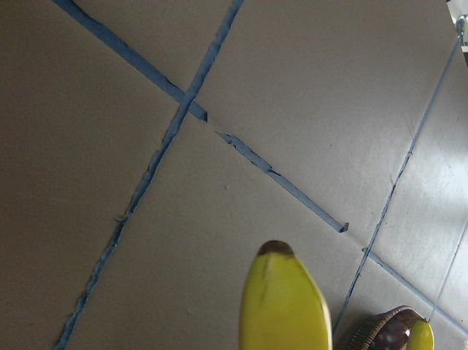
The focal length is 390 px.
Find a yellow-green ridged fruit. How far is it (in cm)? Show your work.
Position in the image: (285, 338)
Edge pixels: (240, 323), (329, 323)
Size in the image = 329 - 240 = 89 px
Real size: about 3.4 cm
Distance from the camera = focal length * real size / size in the image = 390 * 3.4 / 89 = 14.9 cm
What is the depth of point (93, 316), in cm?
31.2
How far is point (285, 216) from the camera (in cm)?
45.1
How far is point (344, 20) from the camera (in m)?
0.45
